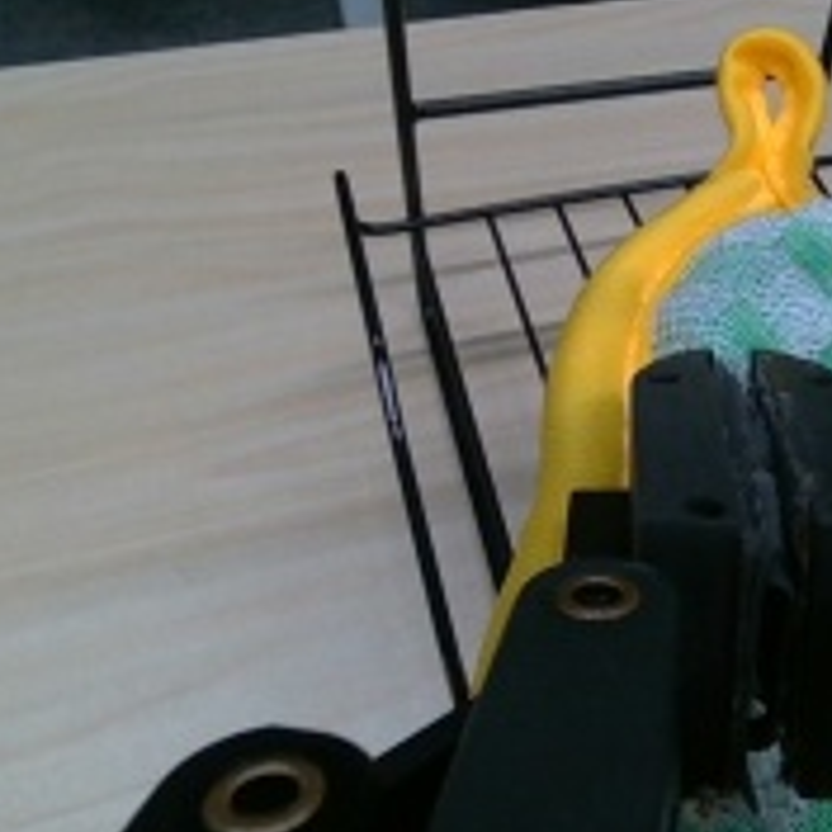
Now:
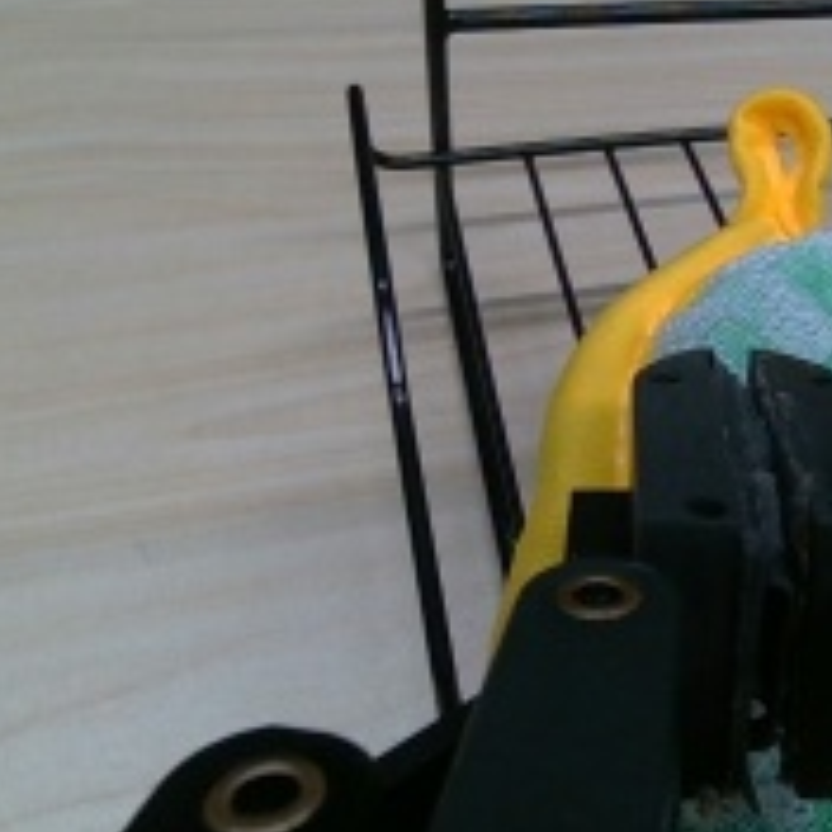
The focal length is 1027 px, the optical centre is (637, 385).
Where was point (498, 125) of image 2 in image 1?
[461, 180]
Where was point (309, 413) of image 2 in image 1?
[316, 448]
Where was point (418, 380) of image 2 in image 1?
[410, 413]
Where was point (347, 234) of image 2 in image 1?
[338, 288]
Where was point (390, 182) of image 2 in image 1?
[373, 244]
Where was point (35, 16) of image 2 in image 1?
[42, 109]
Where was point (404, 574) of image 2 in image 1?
[407, 579]
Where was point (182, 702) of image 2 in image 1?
[230, 696]
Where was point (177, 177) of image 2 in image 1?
[183, 248]
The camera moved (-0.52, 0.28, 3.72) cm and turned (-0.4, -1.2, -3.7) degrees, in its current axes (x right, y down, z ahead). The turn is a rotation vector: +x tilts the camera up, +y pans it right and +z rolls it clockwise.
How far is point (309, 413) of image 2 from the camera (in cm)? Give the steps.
Same point in image 1: (316, 448)
Lens distortion: small
Corrected for the turn = (316, 448) rotated by (0.4, 1.2, 3.7) degrees = (336, 420)
Parallax in x = 336 - 309 = 27 px
Pixels from centre = 336 - 637 = -301 px
Depth = (focal length × move right - pixels from centre × move ahead) / parallax = (1027 × (-0.52) - (-301) × 3.72) / 27 = (-534.04 - (-1119.72)) / 27 = 585.68 / 27 = 21.7 cm
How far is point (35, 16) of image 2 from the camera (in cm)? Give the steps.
Same point in image 1: (42, 109)
Lens distortion: small
Corrected for the turn = (42, 109) rotated by (0.4, 1.2, 3.7) degrees = (88, 68)
Parallax in x = 88 - 35 = 53 px
Pixels from centre = 88 - 637 = -549 px
Depth = (focal length × move right - pixels from centre × move ahead) / parallax = (1027 × (-0.52) - (-549) × 3.72) / 53 = (-534.04 - (-2042.28)) / 53 = 1508.24 / 53 = 28.5 cm
